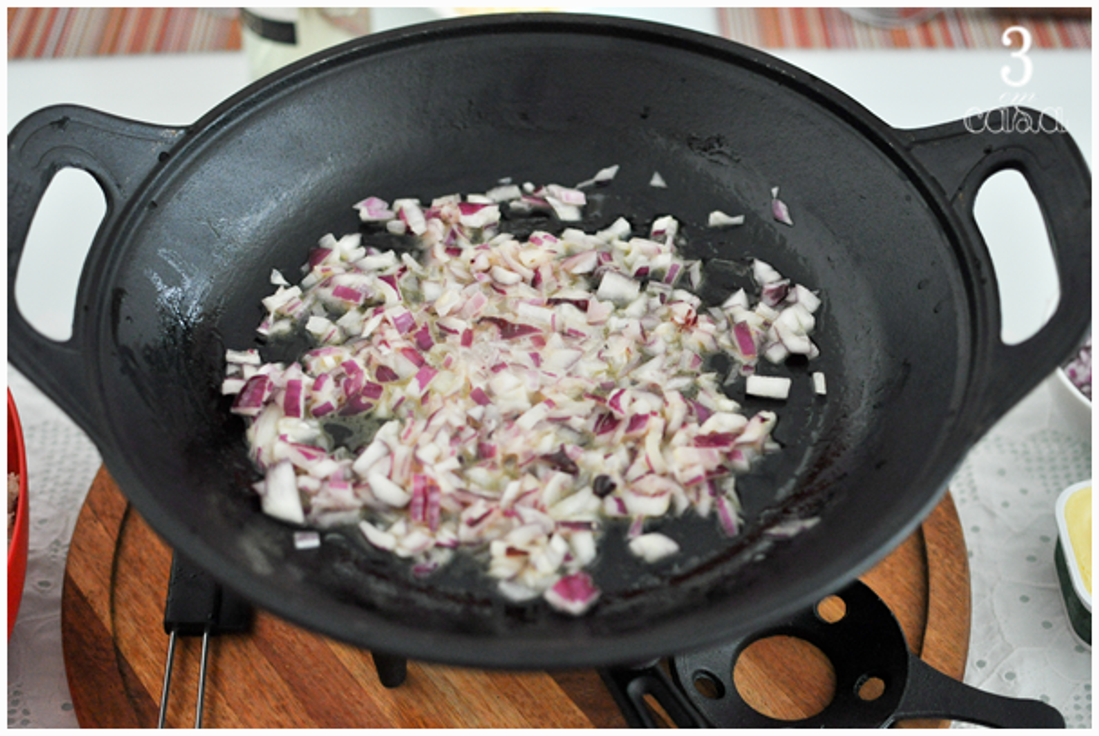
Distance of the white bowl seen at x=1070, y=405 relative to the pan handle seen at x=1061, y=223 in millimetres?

144

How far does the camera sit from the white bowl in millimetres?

610

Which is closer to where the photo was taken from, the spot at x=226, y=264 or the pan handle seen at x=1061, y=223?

pan handle seen at x=1061, y=223

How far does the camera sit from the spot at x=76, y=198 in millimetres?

746

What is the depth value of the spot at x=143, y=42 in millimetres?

847

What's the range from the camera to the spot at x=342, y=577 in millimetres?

471

